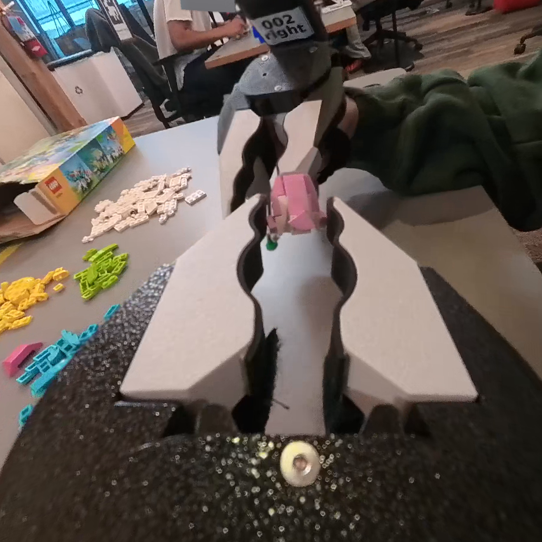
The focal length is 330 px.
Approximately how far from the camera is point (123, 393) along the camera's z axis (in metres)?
0.068

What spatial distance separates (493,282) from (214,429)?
21.3 centimetres

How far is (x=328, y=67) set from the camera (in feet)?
0.698

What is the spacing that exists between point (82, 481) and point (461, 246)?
252 mm

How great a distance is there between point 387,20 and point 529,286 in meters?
4.370

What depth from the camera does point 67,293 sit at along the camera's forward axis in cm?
36.4

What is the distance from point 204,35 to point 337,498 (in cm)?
206.9

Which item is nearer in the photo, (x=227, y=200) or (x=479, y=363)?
(x=479, y=363)

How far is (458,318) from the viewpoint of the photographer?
77 mm

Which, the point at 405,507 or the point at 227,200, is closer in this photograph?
the point at 405,507

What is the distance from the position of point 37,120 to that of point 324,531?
225.57 inches

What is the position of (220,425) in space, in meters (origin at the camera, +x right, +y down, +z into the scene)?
(-0.008, 0.026, 0.062)

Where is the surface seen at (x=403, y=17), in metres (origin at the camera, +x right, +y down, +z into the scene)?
(1.653, -3.168, 3.682)

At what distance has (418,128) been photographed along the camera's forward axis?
0.848ft

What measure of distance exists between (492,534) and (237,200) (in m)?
0.193

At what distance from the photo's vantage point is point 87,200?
0.541 meters

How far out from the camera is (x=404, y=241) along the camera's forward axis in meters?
0.258

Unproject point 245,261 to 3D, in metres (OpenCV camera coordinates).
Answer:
(-0.007, -0.003, 0.098)

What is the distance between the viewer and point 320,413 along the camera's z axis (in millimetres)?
193

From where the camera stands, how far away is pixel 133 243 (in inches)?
15.55
